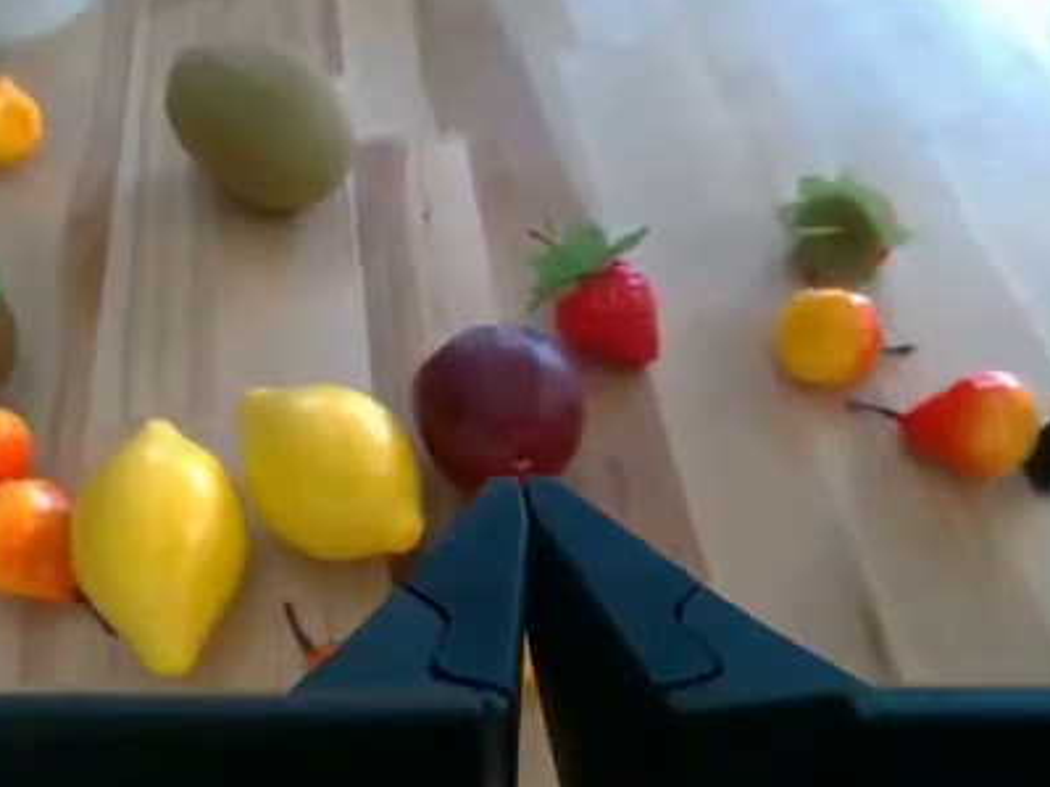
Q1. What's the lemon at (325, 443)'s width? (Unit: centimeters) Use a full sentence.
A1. The lemon at (325, 443) is approximately 4.4 centimeters in width.

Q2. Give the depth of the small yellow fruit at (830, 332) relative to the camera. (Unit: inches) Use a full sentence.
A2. The z-distance from the camera to the small yellow fruit at (830, 332) is 10.0 inches.

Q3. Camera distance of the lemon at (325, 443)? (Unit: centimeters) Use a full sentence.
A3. Measured from the camera, the lemon at (325, 443) is 21.5 centimeters away.

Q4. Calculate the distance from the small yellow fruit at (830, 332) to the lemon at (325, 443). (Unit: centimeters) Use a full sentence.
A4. Going straight from the small yellow fruit at (830, 332) to the lemon at (325, 443) covers 15.4 centimeters.

